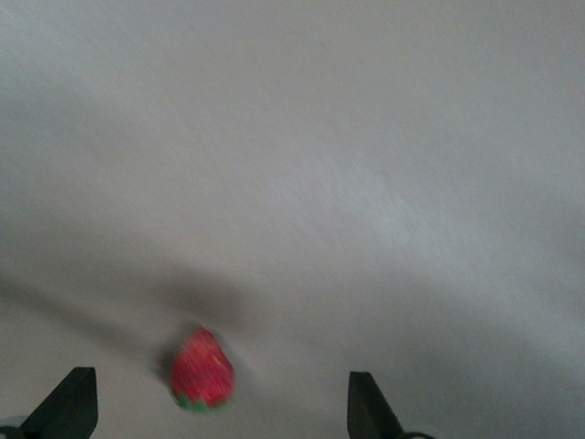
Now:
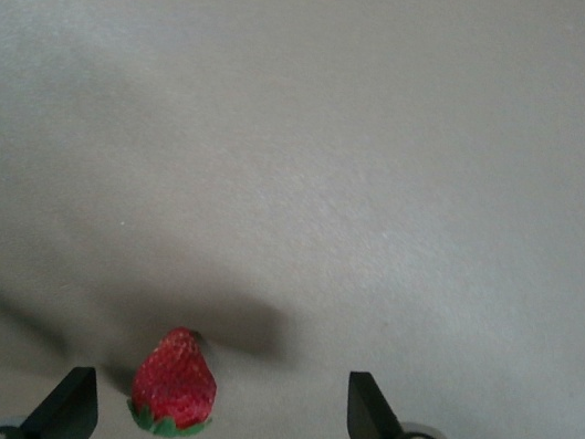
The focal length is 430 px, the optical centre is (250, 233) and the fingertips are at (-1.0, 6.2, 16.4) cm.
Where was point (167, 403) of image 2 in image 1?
[199, 389]
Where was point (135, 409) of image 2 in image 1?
[175, 395]
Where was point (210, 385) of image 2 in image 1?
[230, 373]
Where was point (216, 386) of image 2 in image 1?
[234, 372]
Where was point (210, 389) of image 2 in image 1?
[230, 376]
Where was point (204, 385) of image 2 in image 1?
[225, 373]
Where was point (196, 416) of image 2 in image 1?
[222, 398]
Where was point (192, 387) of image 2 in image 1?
[217, 376]
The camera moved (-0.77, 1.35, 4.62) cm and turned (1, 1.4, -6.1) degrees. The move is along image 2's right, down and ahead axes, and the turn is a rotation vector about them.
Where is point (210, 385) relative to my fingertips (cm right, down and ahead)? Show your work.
In image 1: (230, 373)
Lens distortion: small
With the camera's turn undone = (230, 373) rotated by (-1, -1.4, 6.1) degrees = (204, 378)
Disparity in y = 378 − 385 = -7 px, too small to triangulate
Depth ≈ 15.6 cm
Right of the camera = (x − centre x) × depth / focal length = (210 − 250) × 15.6 / 430 = -1.5 cm
Down from the camera = (y − centre y) × depth / focal length = (385 − 233) × 15.6 / 430 = 5.5 cm
From the fingertips = (right, down, depth) − fingertips = (-1.5, 5.5, 15.6) − (-1.0, 6.2, 16.4) = (-0.5, -0.7, -0.8) cm
Is that point where the fingertips would close? yes
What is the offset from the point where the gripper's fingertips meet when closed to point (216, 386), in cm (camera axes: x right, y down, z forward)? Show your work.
In image 1: (234, 372)
Lens distortion: small
With the camera's turn undone = (234, 372) rotated by (-1, -1.4, 6.1) degrees = (208, 377)
Disparity in y = 377 − 386 = -9 px, too small to triangulate
Depth ≈ 16.1 cm
Right of the camera = (x − centre x) × depth / focal length = (216 − 250) × 16.1 / 430 = -1.3 cm
Down from the camera = (y − centre y) × depth / focal length = (386 − 233) × 16.1 / 430 = 5.7 cm
From the fingertips = (right, down, depth) − fingertips = (-1.3, 5.7, 16.1) − (-1.0, 6.2, 16.4) = (-0.3, -0.5, -0.3) cm
Is that point where the fingertips would close? yes
